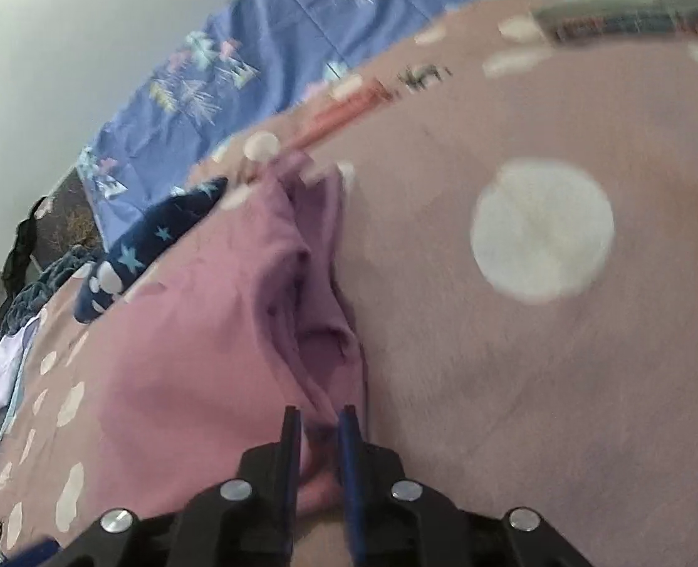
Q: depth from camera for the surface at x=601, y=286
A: 4.7in
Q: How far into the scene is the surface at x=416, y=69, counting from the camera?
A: 22.0in
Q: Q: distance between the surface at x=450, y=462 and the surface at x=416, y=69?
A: 24.2in
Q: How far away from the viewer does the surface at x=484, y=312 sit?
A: 5.7in
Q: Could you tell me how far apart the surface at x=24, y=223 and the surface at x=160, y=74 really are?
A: 36.0in
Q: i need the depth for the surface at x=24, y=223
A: 47.8in
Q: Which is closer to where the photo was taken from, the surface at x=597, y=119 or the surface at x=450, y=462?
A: The surface at x=450, y=462
